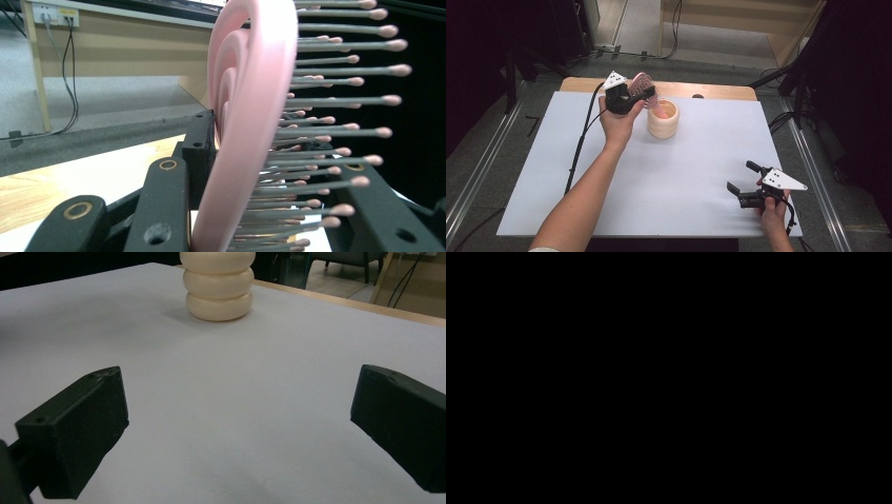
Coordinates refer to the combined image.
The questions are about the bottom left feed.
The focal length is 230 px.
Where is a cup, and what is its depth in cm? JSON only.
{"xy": [218, 286], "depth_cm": 29.9}
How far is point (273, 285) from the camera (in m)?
0.535
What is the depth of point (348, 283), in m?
2.770
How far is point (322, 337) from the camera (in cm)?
29.1
